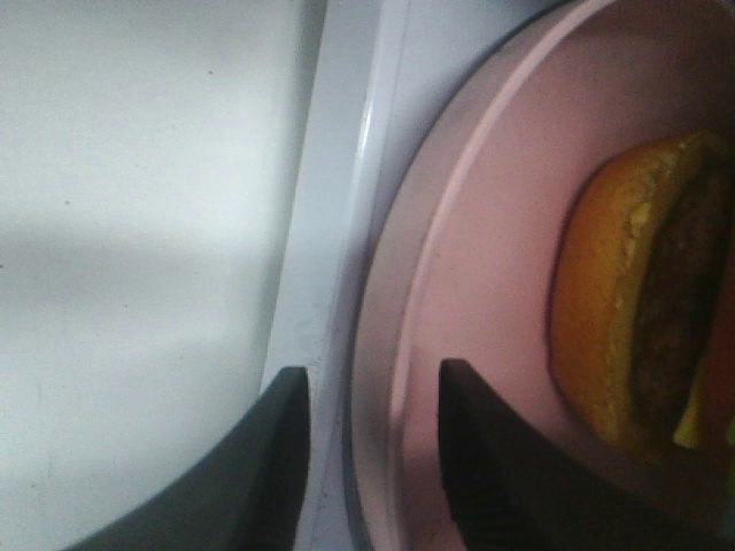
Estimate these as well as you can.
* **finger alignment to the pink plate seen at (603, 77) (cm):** 7.2 right; 6.0 up
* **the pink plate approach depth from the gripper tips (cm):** 7.7
